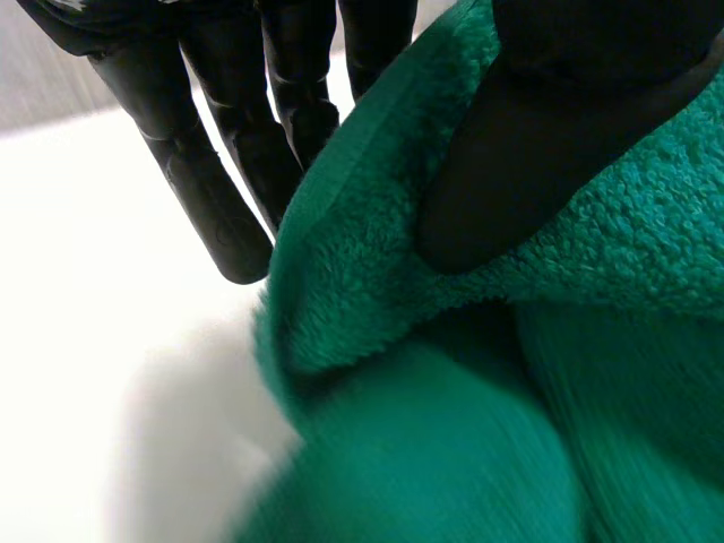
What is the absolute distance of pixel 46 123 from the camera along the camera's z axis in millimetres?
562

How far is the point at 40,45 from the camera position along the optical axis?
531 millimetres

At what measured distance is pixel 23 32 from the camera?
518mm

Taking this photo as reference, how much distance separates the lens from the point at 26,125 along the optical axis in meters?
0.550

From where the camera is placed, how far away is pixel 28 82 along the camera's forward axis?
538 millimetres

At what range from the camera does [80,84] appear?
57.2 centimetres

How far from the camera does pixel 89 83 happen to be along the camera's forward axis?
1.895ft

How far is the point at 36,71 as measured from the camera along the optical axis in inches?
21.21

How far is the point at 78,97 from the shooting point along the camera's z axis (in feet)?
1.890
